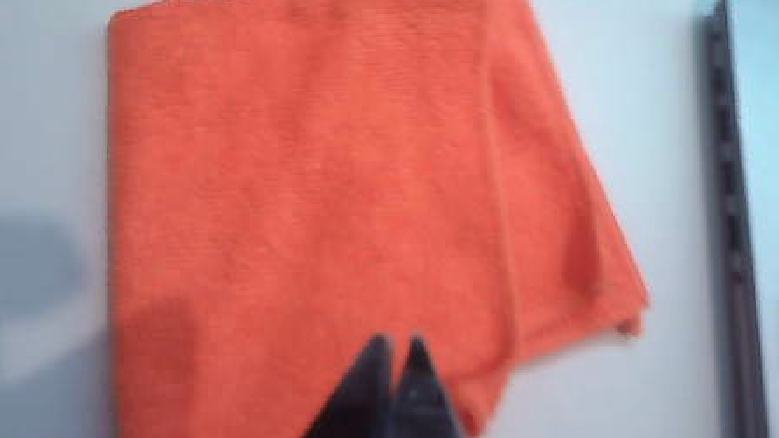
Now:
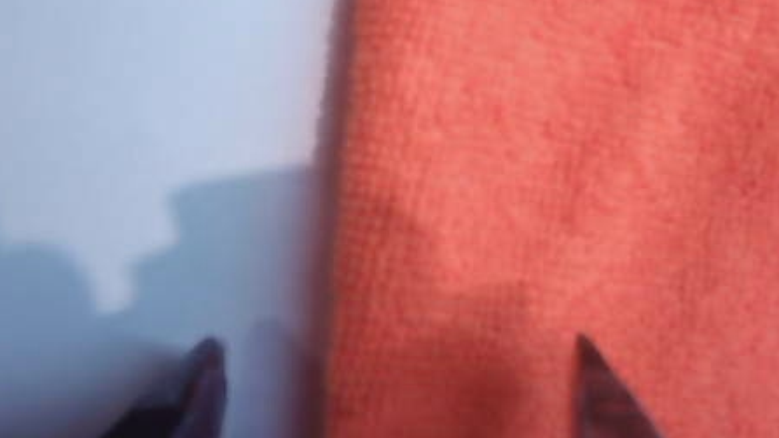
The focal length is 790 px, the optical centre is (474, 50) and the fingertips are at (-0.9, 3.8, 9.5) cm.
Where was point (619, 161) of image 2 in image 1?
[254, 243]
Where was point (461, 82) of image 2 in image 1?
[159, 226]
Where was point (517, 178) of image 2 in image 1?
[197, 264]
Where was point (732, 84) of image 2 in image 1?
[315, 190]
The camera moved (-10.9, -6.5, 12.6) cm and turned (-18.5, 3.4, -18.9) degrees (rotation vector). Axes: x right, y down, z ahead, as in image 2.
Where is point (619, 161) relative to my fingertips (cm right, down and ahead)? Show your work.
Match in image 1: (254, 243)
Lens distortion: small
Without the rotation = (254, 243) rotated by (18.5, -3.4, 18.9) degrees = (196, -100)
Parallax in x = 196 - 619 = -423 px
Pixels from centre = 196 - 474 = -278 px
Depth = (focal length × move right - pixels from centre × move ahead) / parallax = (790 × (-10.9) - (-278) × 12.6) / (-423) = (-8611 - (-3502.8)) / (-423) = -5108.2 / (-423) = 12.1 cm
Right of the camera = (x - centre x) × depth / focal length = (619 - 474) × 12.1 / 790 = 2.2 cm
Down from the camera = (y - centre y) × depth / focal length = (161 - 50) × 12.1 / 790 = 1.7 cm
From the fingertips = (right, down, depth) - fingertips = (2.2, 1.7, 12.1) - (-0.9, 3.8, 9.5) = (3.1, -2.1, 2.6) cm
If I closed now, would that point be between the fingertips? no
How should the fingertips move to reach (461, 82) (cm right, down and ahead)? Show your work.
Match in image 1: (159, 226)
Lens distortion: small
Without the rotation = (159, 226) rotated by (18.5, -3.4, 18.9) degrees = (104, -149)
Parallax in x = 104 - 461 = -357 px
Pixels from centre = 104 - 474 = -370 px
Depth = (focal length × move right - pixels from centre × move ahead) / parallax = (790 × (-10.9) - (-370) × 12.6) / (-357) = (-8611 - (-4662)) / (-357) = -3949 / (-357) = 11.1 cm
Right of the camera = (x - centre x) × depth / focal length = (461 - 474) × 11.1 / 790 = -0.2 cm
Down from the camera = (y - centre y) × depth / focal length = (82 - 50) × 11.1 / 790 = 0.4 cm
From the fingertips = (right, down, depth) - fingertips = (-0.2, 0.4, 11.1) - (-0.9, 3.8, 9.5) = (0.7, -3.4, 1.6) cm
If I closed now, would that point be between the fingertips? no
